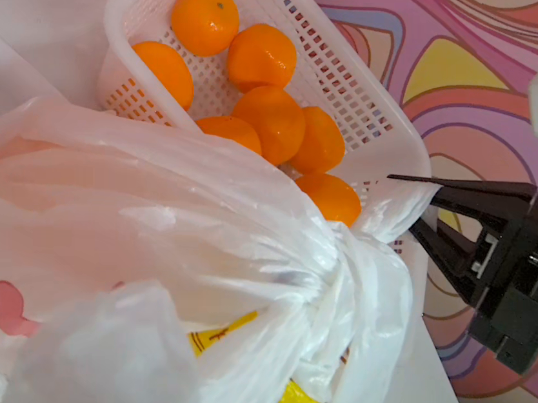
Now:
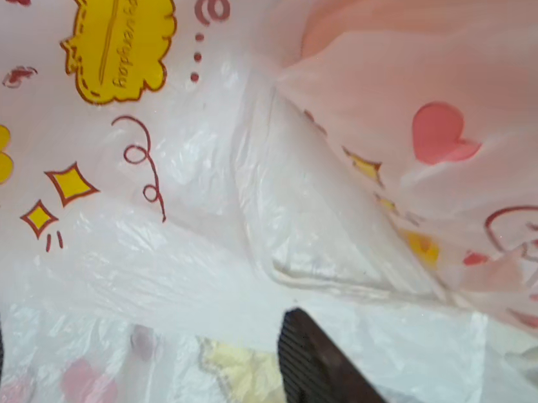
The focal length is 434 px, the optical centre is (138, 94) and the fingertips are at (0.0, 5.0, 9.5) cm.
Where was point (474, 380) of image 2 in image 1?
out of view
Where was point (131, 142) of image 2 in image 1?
out of view
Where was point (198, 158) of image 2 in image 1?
out of view
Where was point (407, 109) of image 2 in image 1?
out of view
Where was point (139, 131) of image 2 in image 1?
out of view
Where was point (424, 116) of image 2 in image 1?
out of view
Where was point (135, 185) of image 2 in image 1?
out of view
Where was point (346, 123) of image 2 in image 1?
out of view
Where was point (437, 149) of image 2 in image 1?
[11, 322]
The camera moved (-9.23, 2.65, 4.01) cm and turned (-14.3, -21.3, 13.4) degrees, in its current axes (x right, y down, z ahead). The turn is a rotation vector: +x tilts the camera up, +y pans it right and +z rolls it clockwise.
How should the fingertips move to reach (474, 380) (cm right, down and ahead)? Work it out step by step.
Match in image 1: out of view, so can't triangulate
Depth: about 24.5 cm
Right of the camera: about 19.1 cm
Down from the camera: about 15.2 cm
From the fingertips = (right, down, depth) - fingertips = (19.1, 15.2, 24.5) - (0.0, 5.0, 9.5) = (19.1, 10.2, 15.0) cm
Is that point where the fingertips would close? no
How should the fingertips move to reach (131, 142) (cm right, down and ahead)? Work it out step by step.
Match in image 1: out of view, so can't triangulate
Depth: about 25.8 cm
Right of the camera: about -0.4 cm
Down from the camera: about 2.7 cm
From the fingertips = (right, down, depth) - fingertips = (-0.4, 2.7, 25.8) - (0.0, 5.0, 9.5) = (-0.4, -2.3, 16.3) cm
Is that point where the fingertips would close? no
